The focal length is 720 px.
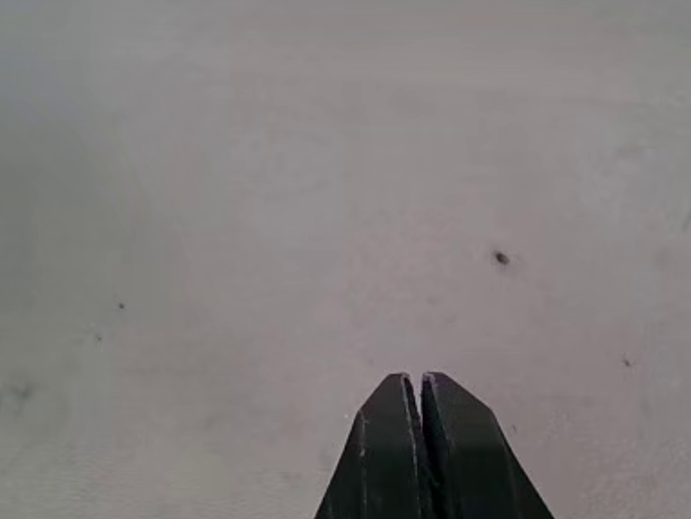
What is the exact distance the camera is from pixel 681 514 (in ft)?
0.427

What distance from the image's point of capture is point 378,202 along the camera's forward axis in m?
0.178

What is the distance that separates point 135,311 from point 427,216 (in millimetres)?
72

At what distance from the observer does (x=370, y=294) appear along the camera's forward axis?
0.523 ft

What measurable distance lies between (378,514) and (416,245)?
0.341 feet

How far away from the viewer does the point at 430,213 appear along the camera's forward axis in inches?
6.88

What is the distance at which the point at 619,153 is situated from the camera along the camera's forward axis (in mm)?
185

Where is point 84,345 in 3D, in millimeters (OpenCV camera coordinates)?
(-57, 19, 154)

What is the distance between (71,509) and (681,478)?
116mm

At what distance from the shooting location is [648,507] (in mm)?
131

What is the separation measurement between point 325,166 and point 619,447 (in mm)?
97

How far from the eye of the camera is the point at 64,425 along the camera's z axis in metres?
0.143

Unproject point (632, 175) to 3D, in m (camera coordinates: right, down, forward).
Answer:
(0.072, -0.021, 0.181)

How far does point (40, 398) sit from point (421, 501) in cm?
10.4

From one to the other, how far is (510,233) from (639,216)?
0.032m

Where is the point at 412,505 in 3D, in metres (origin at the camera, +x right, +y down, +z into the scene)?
(0.007, 0.024, 0.070)

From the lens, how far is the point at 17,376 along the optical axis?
150 mm

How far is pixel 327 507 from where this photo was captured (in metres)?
0.076
